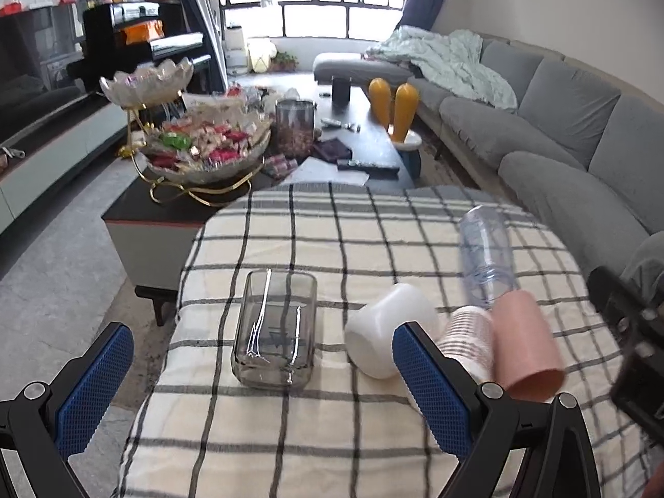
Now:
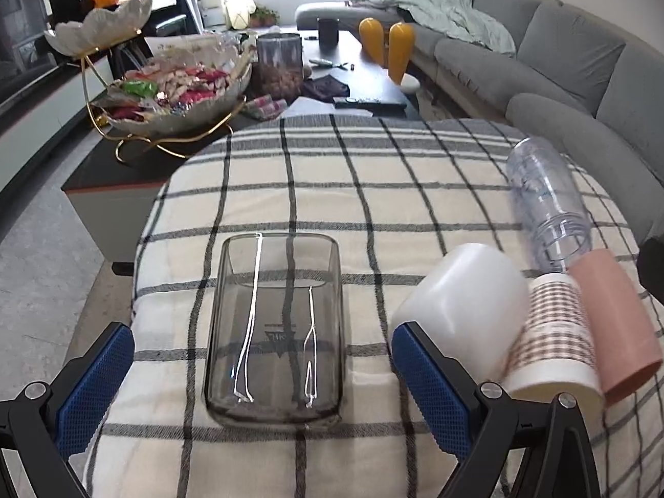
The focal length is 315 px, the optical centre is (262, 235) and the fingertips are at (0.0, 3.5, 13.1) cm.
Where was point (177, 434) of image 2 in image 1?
[208, 390]
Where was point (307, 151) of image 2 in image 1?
[307, 212]
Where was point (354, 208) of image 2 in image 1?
[336, 257]
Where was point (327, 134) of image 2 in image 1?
[324, 199]
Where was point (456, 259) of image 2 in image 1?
[389, 293]
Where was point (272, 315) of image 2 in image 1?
[274, 322]
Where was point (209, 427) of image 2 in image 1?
[229, 386]
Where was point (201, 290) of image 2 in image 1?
[228, 304]
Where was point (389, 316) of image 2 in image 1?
[350, 329]
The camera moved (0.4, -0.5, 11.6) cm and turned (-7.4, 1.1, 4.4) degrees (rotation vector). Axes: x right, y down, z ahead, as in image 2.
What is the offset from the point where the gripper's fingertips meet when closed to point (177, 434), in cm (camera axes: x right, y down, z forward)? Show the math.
Same point in image 1: (208, 390)
Lens distortion: too large to triangulate
Estimated depth ≈ 14.4 cm
Right of the camera ≈ -4.7 cm
Down from the camera ≈ 11.0 cm
Offset = (right, down, depth) − fingertips = (-4.7, 11.0, 14.4) − (0.0, 3.5, 13.1) = (-4.7, 7.5, 1.3) cm
Between the fingers? no
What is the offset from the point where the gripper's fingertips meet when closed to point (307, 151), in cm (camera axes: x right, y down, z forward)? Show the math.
Same point in image 1: (307, 212)
Lens distortion: too large to triangulate
Estimated depth ≈ 31.8 cm
Right of the camera ≈ 4.7 cm
Down from the camera ≈ -8.8 cm
Offset = (right, down, depth) − fingertips = (4.7, -8.8, 31.8) − (0.0, 3.5, 13.1) = (4.7, -12.3, 18.7) cm
Between the fingers? no
